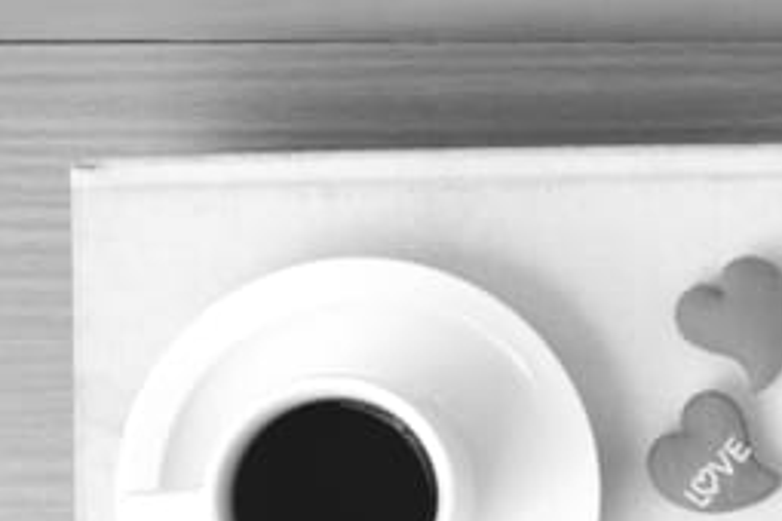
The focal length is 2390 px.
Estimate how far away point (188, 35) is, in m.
0.695
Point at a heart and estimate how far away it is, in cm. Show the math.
Location: (743, 317)
Endpoints: (706, 283), (780, 369)
Apparent size = sqrt((780 - 706)^2 + (369 - 283)^2) = 113 px
Physical size ≈ 3.0 cm
Distance from the camera = focal length * physical size / apparent size = 2390 * 3.0 / 113 = 63.5 cm
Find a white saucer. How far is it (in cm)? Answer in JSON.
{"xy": [486, 498], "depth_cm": 62.1}
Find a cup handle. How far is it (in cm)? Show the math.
Location: (167, 513)
Endpoints: (121, 513), (213, 516)
Apparent size = sqrt((213 - 121)^2 + (516 - 513)^2) = 92 px
Physical size ≈ 2.3 cm
Distance from the camera = focal length * physical size / apparent size = 2390 * 2.3 / 92 = 59.8 cm
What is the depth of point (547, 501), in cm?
62.3
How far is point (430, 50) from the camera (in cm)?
69.8
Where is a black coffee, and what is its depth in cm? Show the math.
Location: (332, 498)
Endpoints: (231, 504), (433, 494)
Apparent size = sqrt((433 - 231)^2 + (504 - 494)^2) = 202 px
Physical size ≈ 5.1 cm
Distance from the camera = focal length * physical size / apparent size = 2390 * 5.1 / 202 = 60.3 cm
